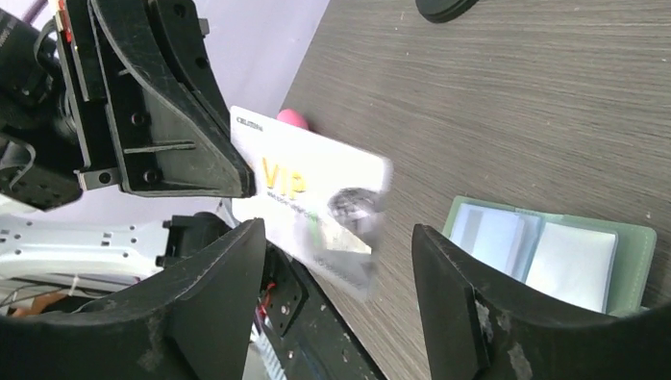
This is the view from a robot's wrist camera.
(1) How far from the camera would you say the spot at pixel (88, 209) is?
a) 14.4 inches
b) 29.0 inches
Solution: b
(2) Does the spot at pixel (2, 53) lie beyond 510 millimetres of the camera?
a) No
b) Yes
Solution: a
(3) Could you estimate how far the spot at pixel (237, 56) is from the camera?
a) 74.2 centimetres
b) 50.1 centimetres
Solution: a
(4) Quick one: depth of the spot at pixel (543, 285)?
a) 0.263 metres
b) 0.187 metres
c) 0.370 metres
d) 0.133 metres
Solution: a
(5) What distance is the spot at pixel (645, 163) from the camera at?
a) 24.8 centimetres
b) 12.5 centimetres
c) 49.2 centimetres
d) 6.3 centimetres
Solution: a
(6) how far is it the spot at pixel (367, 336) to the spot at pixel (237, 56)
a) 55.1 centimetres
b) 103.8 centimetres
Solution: a
